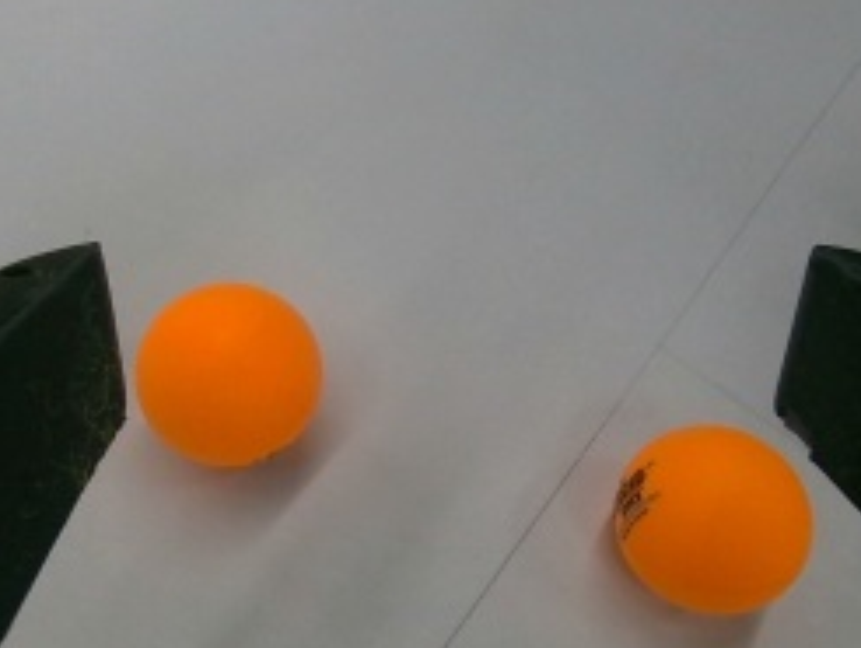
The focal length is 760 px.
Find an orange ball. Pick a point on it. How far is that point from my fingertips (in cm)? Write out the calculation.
Where the fingertips would meet: pixel (435, 314), depth: about 10.8 cm
Orange ball: pixel (229, 348), depth: about 15.0 cm
Ahead = object depth - fingertip depth = 15.0 - 10.8 = 4.2 cm
Right of the fingertips: about -3.9 cm
Down from the fingertips: about 0.5 cm
Distance = sqrt(ahead^2 + right^2 + down^2) = sqrt(4.2^2 + (-3.9)^2 + 0.5^2) = 5.8 cm
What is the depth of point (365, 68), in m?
0.259
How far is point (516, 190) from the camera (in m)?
0.239
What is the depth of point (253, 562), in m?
0.166
